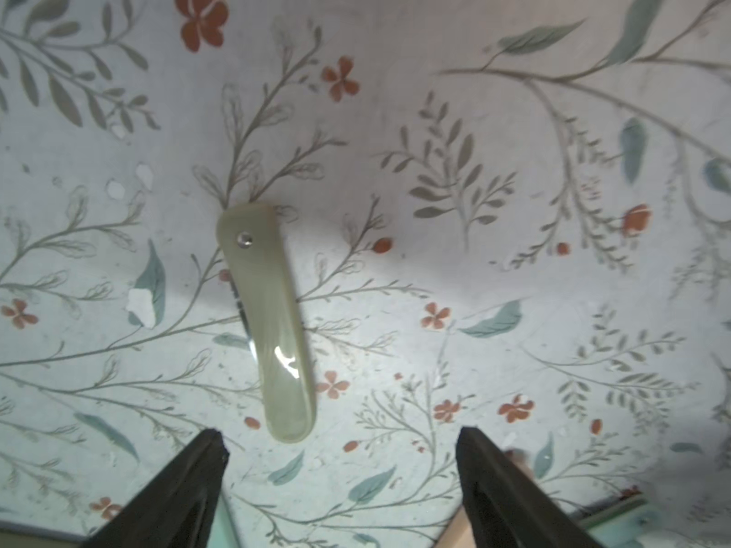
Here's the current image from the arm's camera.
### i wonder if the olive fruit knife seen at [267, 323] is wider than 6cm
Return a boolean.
False

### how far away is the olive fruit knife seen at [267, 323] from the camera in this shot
12.8cm

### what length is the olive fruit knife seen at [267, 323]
10.6cm

